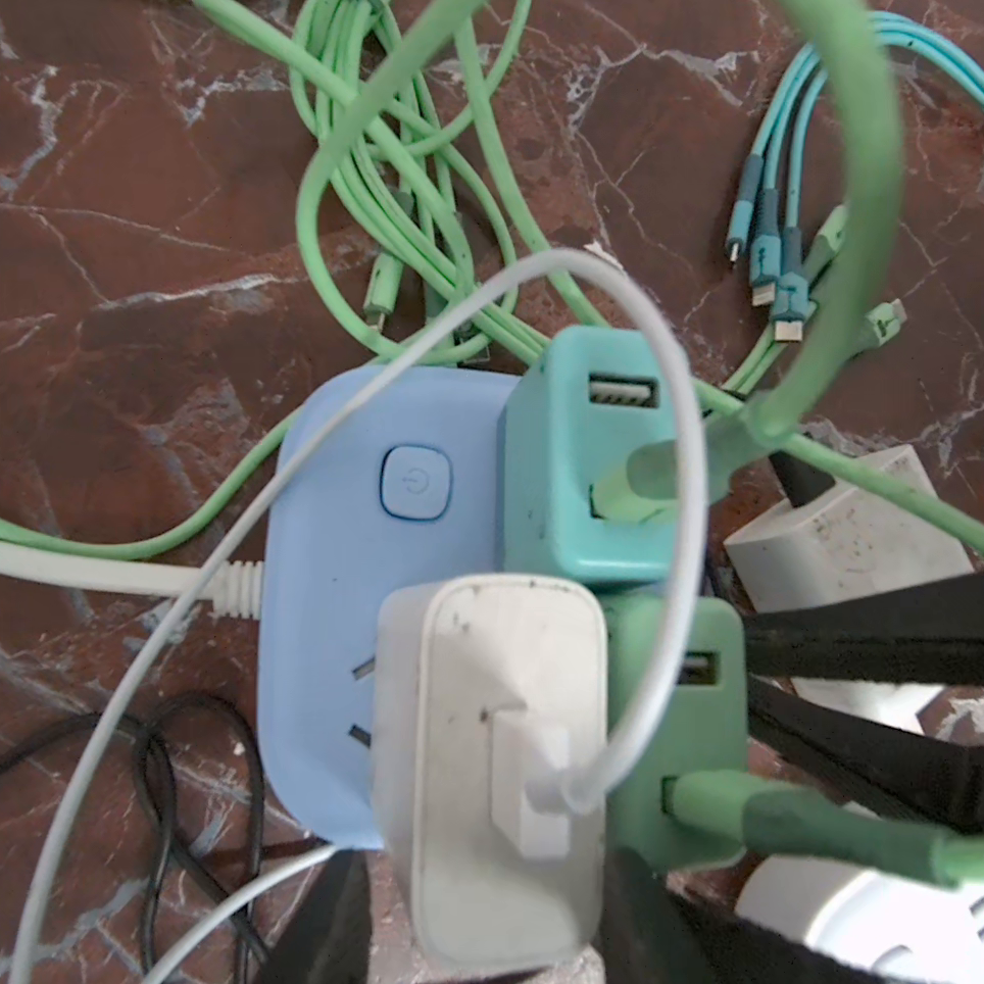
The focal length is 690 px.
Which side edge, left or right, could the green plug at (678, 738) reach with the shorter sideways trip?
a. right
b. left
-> a
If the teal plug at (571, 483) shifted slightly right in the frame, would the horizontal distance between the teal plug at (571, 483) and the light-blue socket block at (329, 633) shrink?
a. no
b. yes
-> a
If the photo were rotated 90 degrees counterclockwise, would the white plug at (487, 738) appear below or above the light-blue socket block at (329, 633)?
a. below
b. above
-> b
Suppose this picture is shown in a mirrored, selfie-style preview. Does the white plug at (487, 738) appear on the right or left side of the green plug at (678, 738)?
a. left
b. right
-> b
